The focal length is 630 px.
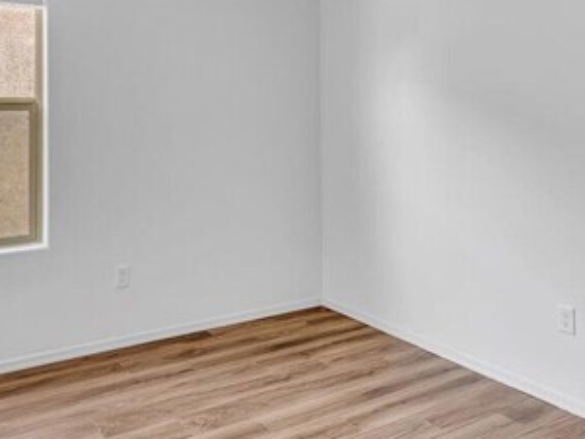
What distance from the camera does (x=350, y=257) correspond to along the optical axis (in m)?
4.17

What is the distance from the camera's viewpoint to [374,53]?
379cm

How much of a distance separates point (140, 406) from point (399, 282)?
166 centimetres

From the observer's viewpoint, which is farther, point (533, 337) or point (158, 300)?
point (158, 300)

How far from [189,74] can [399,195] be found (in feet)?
4.69

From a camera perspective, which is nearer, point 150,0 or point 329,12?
point 150,0

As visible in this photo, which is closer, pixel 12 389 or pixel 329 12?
pixel 12 389

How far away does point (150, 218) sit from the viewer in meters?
3.62

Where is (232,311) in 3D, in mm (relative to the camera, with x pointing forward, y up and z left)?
(4031, -569, 387)

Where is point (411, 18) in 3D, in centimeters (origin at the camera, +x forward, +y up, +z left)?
(352, 115, -67)

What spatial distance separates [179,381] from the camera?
3.18 meters

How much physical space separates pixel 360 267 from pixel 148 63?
1.83 metres

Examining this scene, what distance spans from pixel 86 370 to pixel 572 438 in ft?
7.46

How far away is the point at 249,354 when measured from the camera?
11.6 feet

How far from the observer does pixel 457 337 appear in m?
3.49

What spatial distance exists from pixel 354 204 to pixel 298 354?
105 centimetres

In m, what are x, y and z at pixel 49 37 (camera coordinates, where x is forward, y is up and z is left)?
(3.14, 0.95, 1.27)

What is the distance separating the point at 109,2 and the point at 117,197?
1.08 metres

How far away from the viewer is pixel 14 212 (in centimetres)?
324

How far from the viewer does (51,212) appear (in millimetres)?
3259

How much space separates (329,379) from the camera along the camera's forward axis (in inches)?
128
